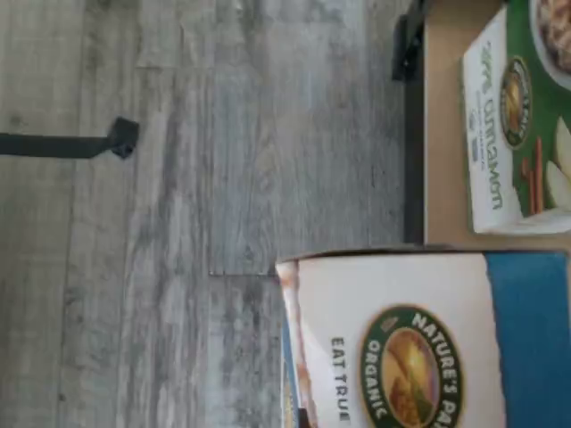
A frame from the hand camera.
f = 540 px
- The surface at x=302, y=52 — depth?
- It's about 47.1 cm away.
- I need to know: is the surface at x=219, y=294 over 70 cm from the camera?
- No
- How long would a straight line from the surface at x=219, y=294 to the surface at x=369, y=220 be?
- Looks like 13.9 cm.
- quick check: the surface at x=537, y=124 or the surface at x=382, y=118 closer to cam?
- The surface at x=537, y=124 sits closer.
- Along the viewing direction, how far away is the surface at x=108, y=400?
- Depth: 42.7 cm.
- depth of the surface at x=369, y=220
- Approximately 44.9 cm.
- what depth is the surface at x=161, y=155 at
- Roughly 45.7 cm from the viewpoint.
